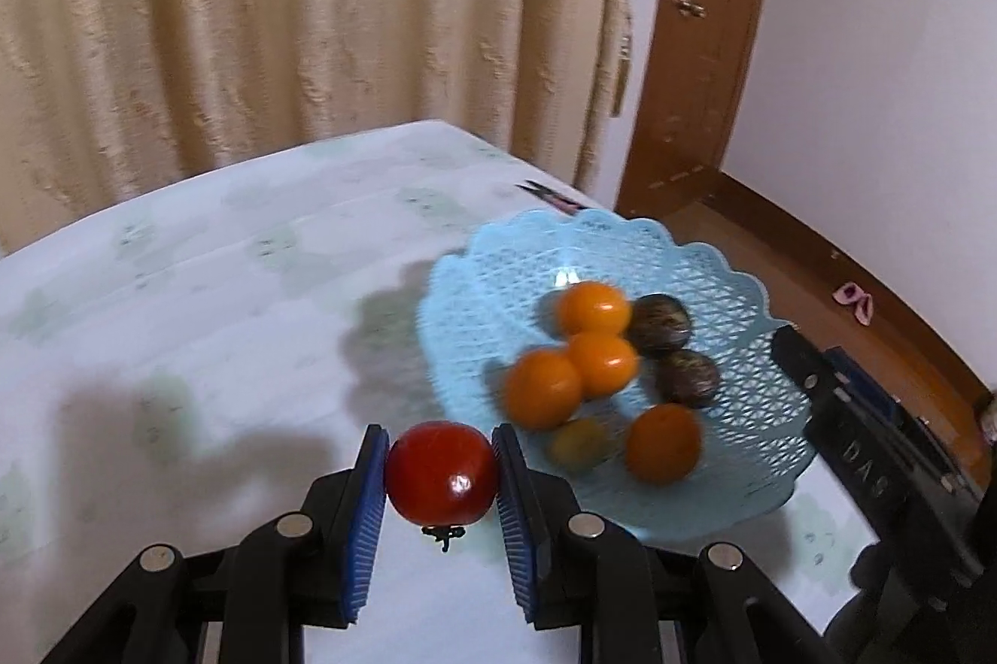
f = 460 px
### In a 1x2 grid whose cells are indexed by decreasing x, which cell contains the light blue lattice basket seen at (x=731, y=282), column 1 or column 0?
column 0

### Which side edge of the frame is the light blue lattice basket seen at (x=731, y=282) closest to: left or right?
right

